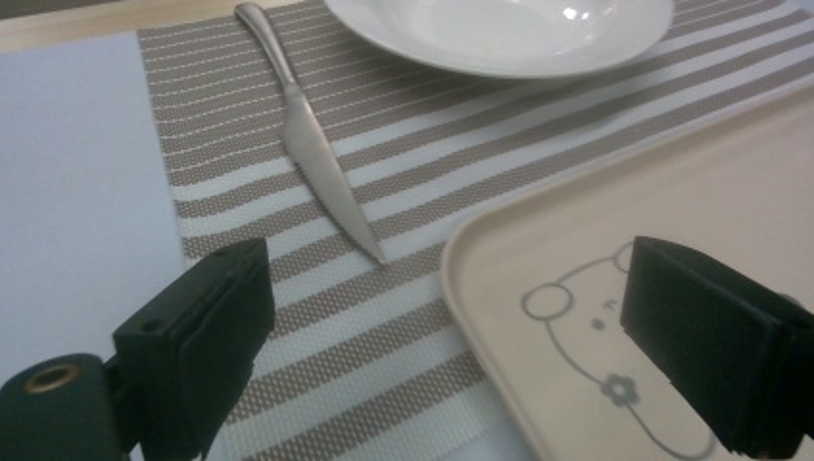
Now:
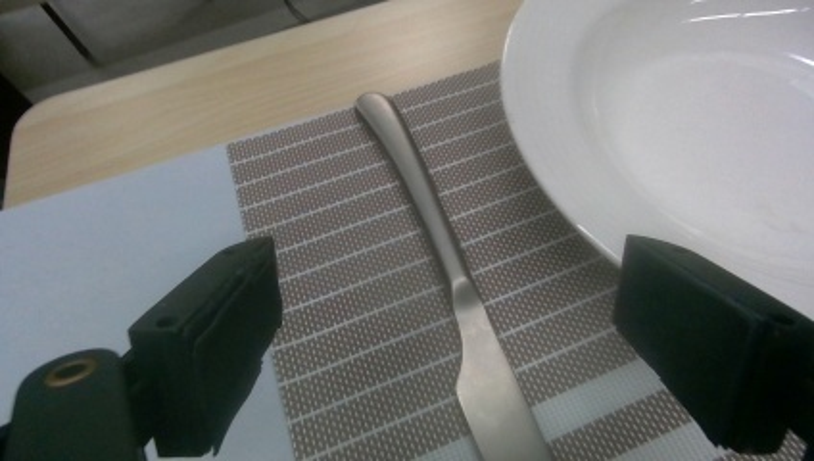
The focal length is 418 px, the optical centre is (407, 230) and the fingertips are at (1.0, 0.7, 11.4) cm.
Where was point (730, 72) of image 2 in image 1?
out of view
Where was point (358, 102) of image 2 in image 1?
[237, 8]
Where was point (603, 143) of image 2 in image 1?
[395, 18]
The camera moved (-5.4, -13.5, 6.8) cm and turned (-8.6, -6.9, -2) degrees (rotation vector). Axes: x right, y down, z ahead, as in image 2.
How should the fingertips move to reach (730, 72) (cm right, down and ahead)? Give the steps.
Same point in image 1: out of view, so can't triangulate
Depth ≈ 19.3 cm
Right of the camera ≈ 15.1 cm
Down from the camera ≈ -7.4 cm
Offset = (right, down, depth) - fingertips = (15.1, -7.4, 19.3) - (1.0, 0.7, 11.4) = (14.1, -8.1, 7.9) cm
Between the fingers? no
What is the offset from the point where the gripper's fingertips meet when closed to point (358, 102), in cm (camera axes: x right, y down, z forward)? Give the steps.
Same point in image 1: (237, 8)
Lens distortion: small
Corrected for the turn = (237, 8) rotated by (8.6, 6.9, 2) degrees = (289, -74)
Shift in y = -74 - 102 = -176 px
Pixels from centre = -74 - 230 = -304 px
Depth = (focal length × move down - pixels from centre × move ahead) / shift = (418 × (-13.5) - (-304) × 6.8) / (-176) = (-5643 - (-2067.2)) / (-176) = -3575.8 / (-176) = 20.3 cm
Right of the camera = (x - centre x) × depth / focal length = (358 - 407) × 20.3 / 418 = -2.4 cm
Down from the camera = (y - centre y) × depth / focal length = (102 - 230) × 20.3 / 418 = -6.2 cm
Offset = (right, down, depth) - fingertips = (-2.4, -6.2, 20.3) - (1.0, 0.7, 11.4) = (-3.4, -6.9, 8.9) cm
Between the fingers? no
